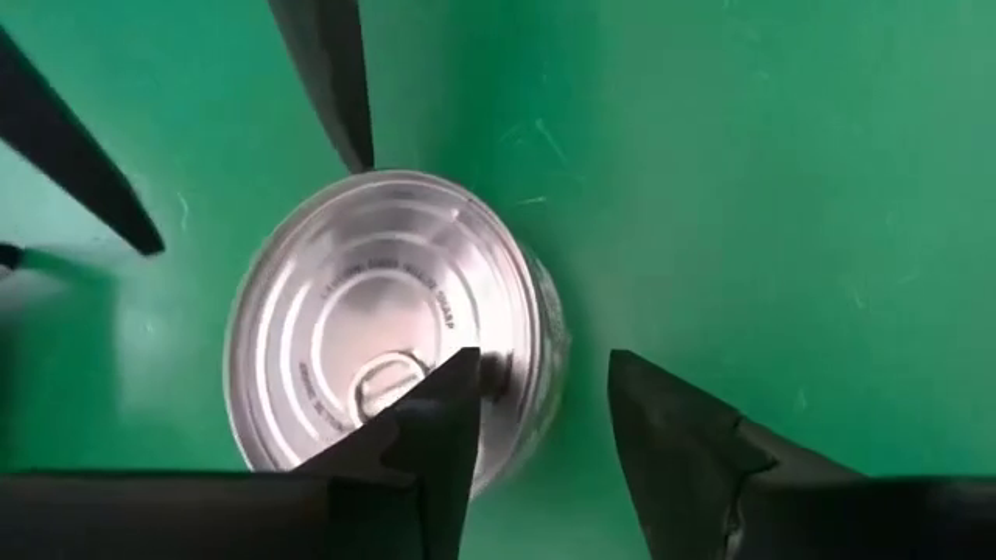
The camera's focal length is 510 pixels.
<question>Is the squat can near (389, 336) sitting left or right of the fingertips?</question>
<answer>Left</answer>
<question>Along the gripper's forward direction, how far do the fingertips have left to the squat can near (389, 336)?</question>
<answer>0.010 meters</answer>
